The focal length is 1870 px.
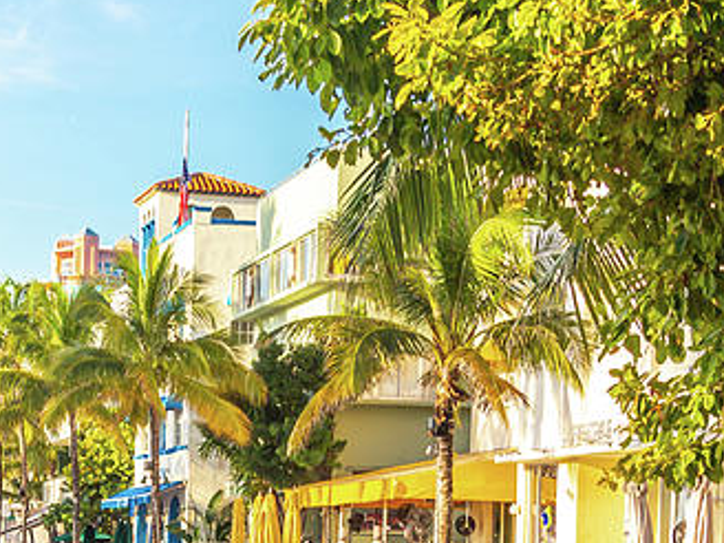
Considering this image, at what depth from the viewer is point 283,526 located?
45037 millimetres

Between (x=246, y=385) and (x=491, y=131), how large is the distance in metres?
38.3

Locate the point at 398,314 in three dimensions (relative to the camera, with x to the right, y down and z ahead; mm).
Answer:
(594, 717, 31027)

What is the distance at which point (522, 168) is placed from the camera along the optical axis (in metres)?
13.6

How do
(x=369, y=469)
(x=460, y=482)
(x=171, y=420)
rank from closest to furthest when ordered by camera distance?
(x=460, y=482) < (x=369, y=469) < (x=171, y=420)

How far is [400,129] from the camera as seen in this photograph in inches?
547

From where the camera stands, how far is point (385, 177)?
1770 centimetres

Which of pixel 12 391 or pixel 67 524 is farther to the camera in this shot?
pixel 67 524

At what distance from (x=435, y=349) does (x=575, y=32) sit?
19.1 metres

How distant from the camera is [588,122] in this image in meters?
12.3

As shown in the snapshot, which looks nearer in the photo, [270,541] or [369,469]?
[270,541]

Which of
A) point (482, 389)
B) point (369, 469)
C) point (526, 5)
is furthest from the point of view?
point (369, 469)

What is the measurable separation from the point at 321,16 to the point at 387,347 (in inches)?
712

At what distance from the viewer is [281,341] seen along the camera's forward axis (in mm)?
56120

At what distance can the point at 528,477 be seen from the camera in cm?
3875

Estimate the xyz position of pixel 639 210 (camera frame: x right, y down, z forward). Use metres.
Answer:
(1.94, -0.42, 13.42)

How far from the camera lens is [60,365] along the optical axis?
50.5 metres

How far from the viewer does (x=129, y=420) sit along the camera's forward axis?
54723 mm

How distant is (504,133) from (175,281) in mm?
41616

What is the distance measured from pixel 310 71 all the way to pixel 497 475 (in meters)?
28.3

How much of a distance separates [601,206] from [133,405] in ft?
131

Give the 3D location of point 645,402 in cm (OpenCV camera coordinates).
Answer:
(231, 108, 1543)

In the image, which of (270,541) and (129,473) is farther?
(129,473)
